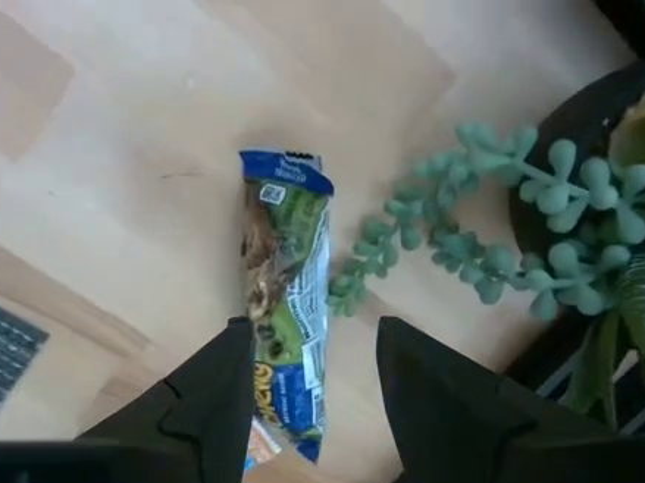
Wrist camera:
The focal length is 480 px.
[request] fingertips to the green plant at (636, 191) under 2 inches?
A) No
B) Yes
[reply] A
